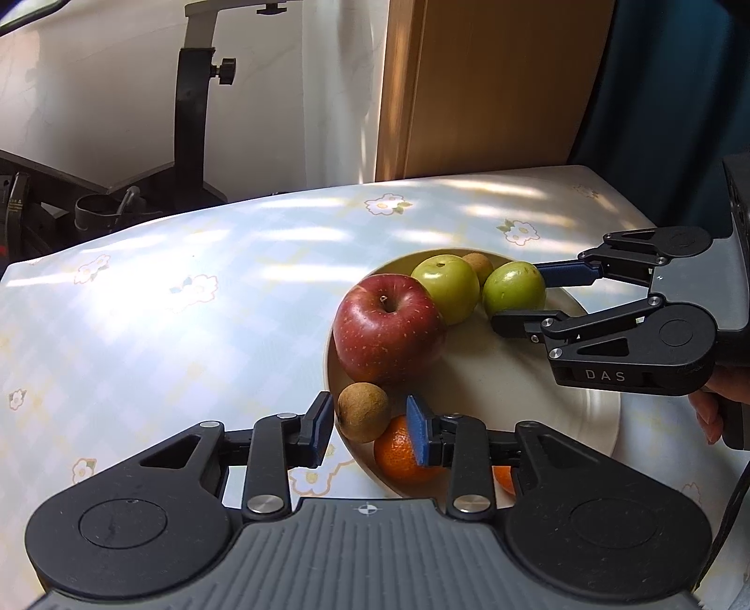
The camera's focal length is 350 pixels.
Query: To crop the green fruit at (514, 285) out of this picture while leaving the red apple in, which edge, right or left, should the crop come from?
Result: Right
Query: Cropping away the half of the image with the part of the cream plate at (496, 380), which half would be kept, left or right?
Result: Left
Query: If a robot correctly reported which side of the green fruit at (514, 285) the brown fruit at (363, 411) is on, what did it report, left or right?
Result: Left
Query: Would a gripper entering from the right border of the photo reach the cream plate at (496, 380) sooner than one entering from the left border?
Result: Yes
